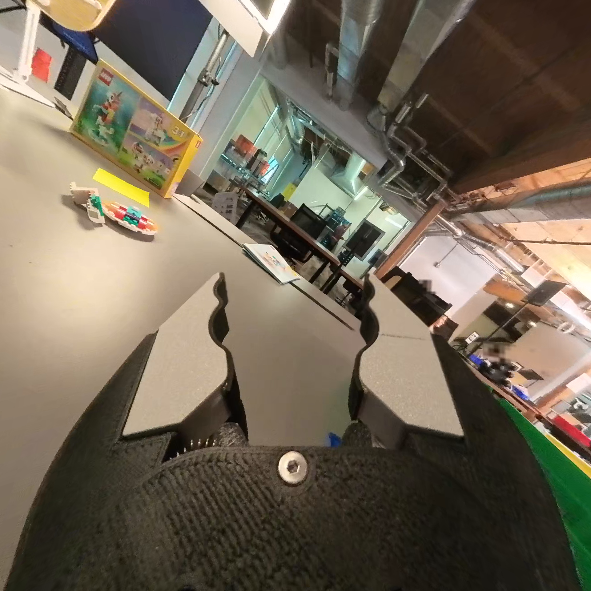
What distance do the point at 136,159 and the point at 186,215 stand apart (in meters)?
0.138

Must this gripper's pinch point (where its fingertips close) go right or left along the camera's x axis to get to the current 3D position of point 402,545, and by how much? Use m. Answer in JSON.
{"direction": "right", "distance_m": 0.018}

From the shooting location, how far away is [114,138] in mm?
475

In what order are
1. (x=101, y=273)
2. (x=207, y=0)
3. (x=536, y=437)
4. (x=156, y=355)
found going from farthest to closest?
(x=207, y=0), (x=536, y=437), (x=101, y=273), (x=156, y=355)

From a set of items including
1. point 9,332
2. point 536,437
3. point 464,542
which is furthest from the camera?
point 536,437

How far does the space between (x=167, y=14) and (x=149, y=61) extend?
0.294 metres

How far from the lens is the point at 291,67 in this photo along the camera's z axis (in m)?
4.466

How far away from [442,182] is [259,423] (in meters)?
5.398

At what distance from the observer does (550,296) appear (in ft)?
8.334

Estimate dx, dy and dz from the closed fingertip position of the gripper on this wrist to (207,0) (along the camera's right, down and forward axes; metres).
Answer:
(-0.239, -0.783, 0.516)

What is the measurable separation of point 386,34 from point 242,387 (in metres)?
4.517

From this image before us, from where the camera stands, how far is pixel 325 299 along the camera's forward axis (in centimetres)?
72.1

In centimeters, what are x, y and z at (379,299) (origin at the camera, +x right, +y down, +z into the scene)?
(3.7, 0.2, 10.8)

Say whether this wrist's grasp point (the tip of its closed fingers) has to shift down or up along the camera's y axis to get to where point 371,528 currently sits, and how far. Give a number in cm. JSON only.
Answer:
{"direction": "down", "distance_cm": 5.3}

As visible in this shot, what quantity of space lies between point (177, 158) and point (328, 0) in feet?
14.582

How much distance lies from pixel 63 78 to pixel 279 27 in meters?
3.822

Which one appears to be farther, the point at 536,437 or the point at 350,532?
the point at 536,437

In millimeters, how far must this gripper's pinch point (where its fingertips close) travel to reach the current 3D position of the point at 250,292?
252

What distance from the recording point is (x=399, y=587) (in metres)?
0.037

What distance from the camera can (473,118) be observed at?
11.118 ft

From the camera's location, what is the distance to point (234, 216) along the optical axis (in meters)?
2.465

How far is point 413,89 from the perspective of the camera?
3.377m

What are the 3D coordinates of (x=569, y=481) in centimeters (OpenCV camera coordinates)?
(31.2, 21.2, 28.3)

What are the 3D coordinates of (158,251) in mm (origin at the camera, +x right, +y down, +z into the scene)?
(-172, -55, 310)

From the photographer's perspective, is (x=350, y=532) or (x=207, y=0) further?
(x=207, y=0)

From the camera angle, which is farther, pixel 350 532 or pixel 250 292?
pixel 250 292

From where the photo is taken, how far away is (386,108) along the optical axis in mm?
3735
